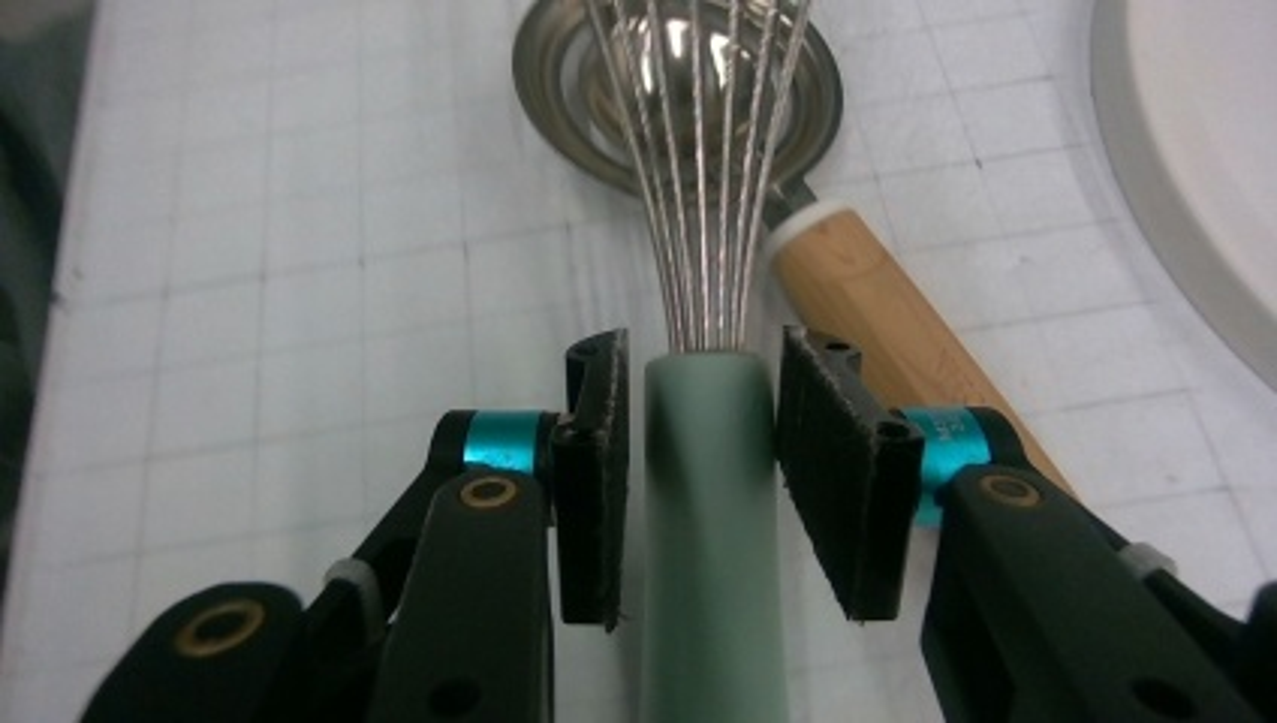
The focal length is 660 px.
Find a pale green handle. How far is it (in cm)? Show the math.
Position in the image: (712, 610)
Endpoints: (649, 537), (775, 537)
Apparent size = 775 - 649 = 126 px
True size ≈ 1.7 cm
Distance = focal length * true size / apparent size = 660 * 1.7 / 126 = 8.9 cm
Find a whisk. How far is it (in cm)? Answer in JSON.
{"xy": [703, 459], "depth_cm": 8.7}
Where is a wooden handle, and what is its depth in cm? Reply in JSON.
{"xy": [856, 299], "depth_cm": 11.9}
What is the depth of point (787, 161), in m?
0.139
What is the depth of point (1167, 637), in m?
0.049
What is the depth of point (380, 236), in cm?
15.2
